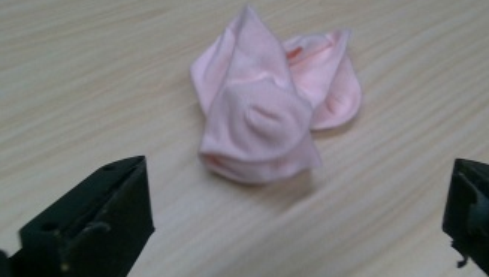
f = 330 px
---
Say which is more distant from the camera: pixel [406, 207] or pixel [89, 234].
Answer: pixel [406, 207]
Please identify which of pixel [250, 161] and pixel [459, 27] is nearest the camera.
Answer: pixel [250, 161]
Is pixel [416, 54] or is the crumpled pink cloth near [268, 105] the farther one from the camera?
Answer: pixel [416, 54]
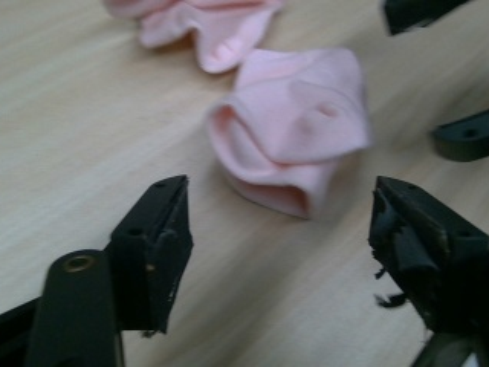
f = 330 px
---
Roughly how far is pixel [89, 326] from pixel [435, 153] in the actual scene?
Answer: 182 mm
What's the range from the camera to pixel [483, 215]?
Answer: 166 mm
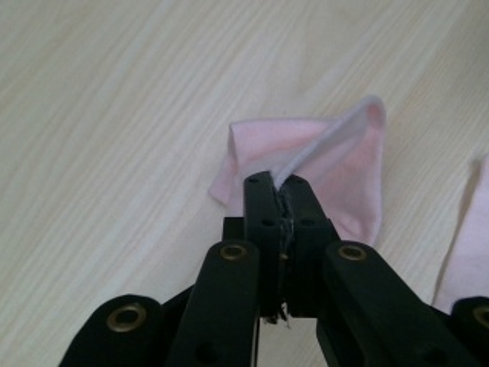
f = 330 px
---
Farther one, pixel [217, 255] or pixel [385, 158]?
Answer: pixel [385, 158]
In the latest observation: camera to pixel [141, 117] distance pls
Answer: 217 mm
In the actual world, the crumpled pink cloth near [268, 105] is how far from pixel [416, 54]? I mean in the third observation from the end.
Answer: 144 mm
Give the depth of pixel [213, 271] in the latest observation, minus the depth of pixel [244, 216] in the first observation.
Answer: -112 mm
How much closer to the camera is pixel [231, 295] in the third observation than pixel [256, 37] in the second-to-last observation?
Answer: 131 mm
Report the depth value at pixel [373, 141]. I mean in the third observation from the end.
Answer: 201 mm
